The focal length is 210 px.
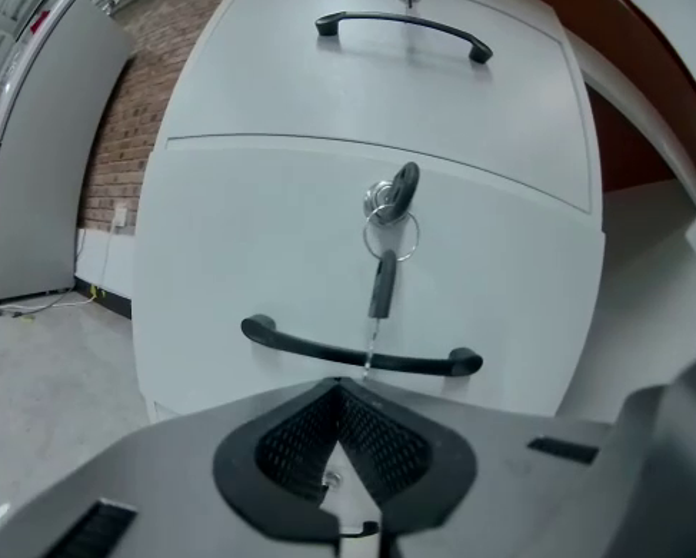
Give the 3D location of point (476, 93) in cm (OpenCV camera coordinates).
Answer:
(8.1, -11.2, 9.8)

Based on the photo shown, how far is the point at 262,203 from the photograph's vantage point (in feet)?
0.34

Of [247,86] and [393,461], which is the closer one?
[393,461]

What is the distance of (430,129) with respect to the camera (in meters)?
0.10

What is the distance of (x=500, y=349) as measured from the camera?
116 millimetres

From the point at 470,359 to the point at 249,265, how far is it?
5.04 inches

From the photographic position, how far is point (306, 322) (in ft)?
0.35

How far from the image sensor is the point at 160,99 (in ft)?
1.97

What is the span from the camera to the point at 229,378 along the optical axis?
0.11m

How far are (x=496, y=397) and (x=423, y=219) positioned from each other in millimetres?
123

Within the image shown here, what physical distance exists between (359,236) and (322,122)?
67 millimetres

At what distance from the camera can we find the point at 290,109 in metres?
0.10

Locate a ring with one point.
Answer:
[418, 241]

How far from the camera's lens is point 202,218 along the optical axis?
0.351 feet

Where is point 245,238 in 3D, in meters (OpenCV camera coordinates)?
(-0.054, -0.022, 0.106)
